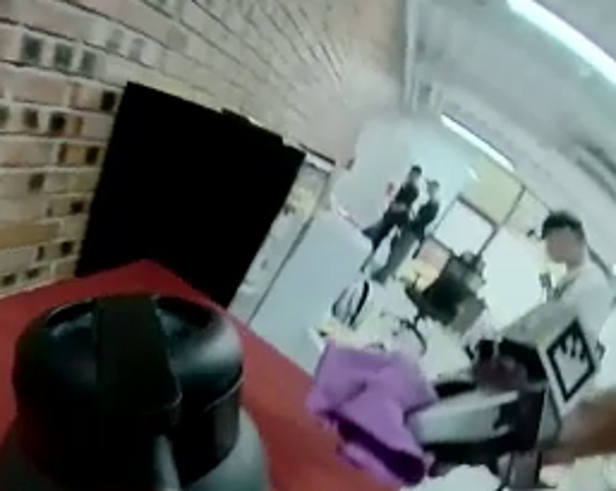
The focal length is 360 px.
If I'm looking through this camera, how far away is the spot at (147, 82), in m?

Its depth is about 0.797 m.

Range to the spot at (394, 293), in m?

The depth is 5.186 m.

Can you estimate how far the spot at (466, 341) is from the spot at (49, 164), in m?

Approximately 5.174 m.

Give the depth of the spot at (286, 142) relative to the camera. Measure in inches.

Estimated at 26.3 in.

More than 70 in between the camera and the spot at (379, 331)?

yes

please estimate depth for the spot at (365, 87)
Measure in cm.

Roughly 309.3 cm.

